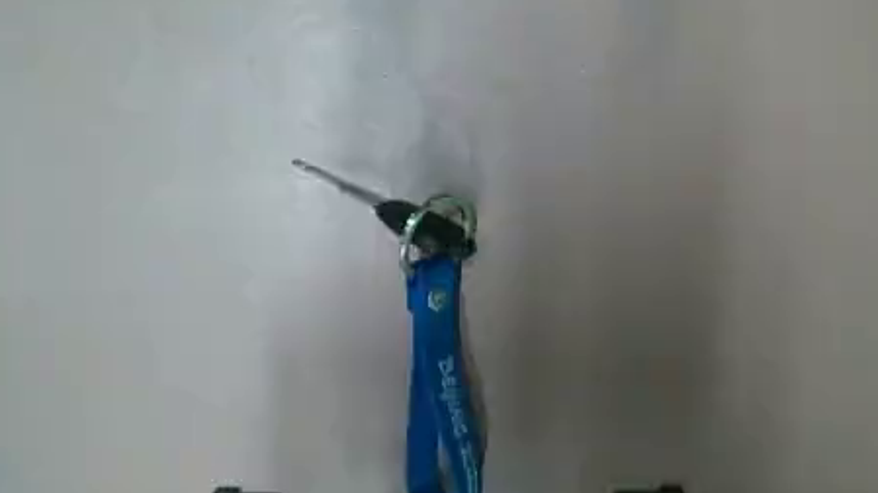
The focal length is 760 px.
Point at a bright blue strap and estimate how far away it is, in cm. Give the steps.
Position in the image: (442, 425)
Endpoints: (409, 392), (470, 392)
Apparent size = 470 - 409 = 61 px
Real size: about 2.0 cm
Depth = focal length * real size / apparent size = 760 * 2.0 / 61 = 24.9 cm
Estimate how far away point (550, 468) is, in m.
0.271
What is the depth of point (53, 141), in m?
0.246
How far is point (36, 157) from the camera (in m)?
0.246
